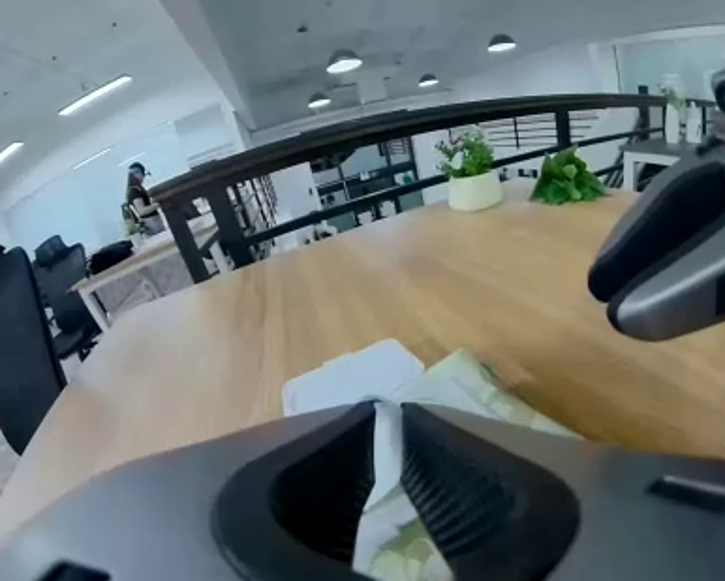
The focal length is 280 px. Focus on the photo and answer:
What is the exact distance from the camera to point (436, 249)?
475 millimetres

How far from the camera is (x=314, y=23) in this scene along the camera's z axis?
11.242 feet

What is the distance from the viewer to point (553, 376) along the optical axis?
19.9cm

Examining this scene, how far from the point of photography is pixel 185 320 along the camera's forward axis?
1.578ft

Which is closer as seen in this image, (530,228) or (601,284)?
(601,284)

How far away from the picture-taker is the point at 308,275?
51.2cm

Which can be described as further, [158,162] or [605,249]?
[158,162]

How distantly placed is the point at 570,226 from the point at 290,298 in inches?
19.49

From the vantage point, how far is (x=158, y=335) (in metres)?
0.458

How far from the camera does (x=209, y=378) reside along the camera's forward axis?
0.320 meters

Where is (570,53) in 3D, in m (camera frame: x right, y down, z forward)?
(3.720, -4.254, 3.334)

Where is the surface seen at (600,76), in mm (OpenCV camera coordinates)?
(4117, -3691, 3157)

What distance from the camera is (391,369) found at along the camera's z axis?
189 mm

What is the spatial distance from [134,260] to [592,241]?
202.3cm

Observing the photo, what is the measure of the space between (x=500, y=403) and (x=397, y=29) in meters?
6.390

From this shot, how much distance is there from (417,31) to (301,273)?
6.371 meters

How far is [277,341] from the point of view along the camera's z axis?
354mm

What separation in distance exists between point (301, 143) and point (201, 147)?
505.0cm

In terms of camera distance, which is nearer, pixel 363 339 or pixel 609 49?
pixel 363 339

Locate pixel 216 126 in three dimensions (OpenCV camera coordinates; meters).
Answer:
(-2.638, -2.840, 4.303)

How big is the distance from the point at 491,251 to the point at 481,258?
0.027 meters

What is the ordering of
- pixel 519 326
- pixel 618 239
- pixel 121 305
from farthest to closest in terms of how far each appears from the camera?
pixel 121 305 → pixel 519 326 → pixel 618 239

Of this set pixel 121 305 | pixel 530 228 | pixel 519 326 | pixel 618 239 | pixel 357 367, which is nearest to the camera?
pixel 618 239
